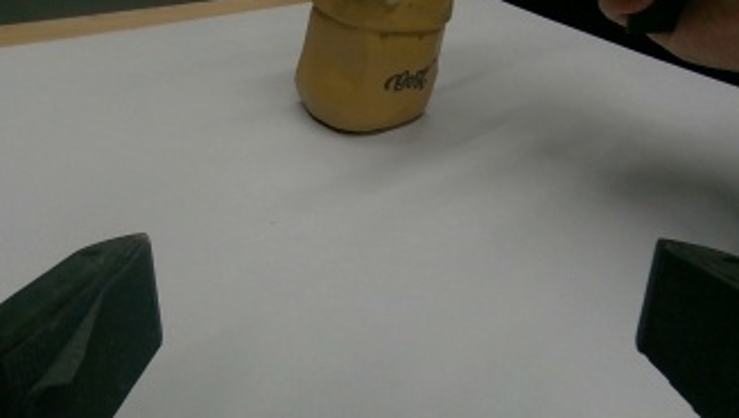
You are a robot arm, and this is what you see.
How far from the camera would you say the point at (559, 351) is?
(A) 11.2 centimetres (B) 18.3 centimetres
B
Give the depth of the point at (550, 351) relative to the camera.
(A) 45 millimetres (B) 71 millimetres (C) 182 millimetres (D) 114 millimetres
C
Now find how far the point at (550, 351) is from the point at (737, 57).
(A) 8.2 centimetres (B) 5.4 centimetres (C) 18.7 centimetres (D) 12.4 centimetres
C
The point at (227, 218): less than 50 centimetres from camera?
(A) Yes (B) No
A
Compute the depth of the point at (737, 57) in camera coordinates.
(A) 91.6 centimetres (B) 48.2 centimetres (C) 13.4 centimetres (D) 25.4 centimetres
D
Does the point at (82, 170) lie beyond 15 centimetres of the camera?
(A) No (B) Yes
B
